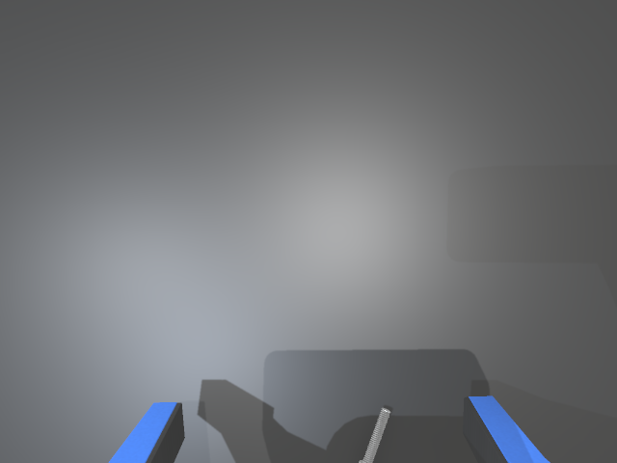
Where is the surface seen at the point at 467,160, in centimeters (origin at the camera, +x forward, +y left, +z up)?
(15.3, -5.2, 2.3)

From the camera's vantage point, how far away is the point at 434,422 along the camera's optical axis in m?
0.143

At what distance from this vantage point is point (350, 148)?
158mm

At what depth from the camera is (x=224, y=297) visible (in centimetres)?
15.5

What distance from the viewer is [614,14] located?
0.156 meters

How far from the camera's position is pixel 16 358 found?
0.520 ft

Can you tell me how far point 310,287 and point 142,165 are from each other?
7.3 cm

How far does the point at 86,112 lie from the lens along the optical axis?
0.169 m

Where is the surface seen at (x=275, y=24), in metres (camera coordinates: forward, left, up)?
(0.167, 0.012, 0.074)

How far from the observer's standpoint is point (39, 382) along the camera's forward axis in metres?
0.157

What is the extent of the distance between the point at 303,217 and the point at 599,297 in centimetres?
9.5

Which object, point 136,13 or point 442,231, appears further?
point 136,13

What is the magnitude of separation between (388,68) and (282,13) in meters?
0.043

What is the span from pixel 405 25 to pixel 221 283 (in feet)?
0.355

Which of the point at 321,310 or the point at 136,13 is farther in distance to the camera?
the point at 136,13

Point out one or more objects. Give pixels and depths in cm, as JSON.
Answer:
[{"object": "bolt", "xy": [376, 436], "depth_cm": 14.0}]

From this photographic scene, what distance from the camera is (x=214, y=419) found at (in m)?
0.149
